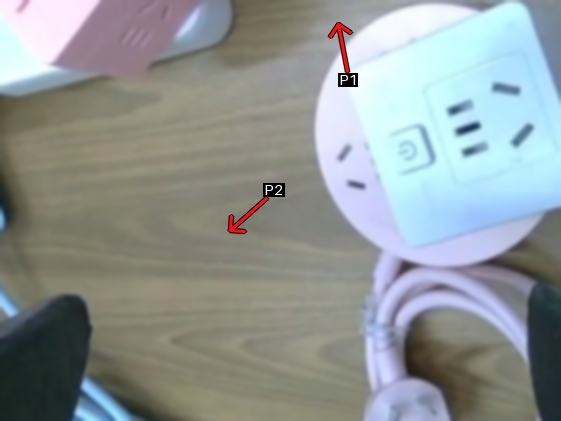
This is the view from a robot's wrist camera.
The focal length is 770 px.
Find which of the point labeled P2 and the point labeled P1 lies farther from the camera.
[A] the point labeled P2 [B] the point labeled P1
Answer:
[A] the point labeled P2
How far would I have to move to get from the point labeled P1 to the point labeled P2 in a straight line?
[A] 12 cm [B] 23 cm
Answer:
[A] 12 cm
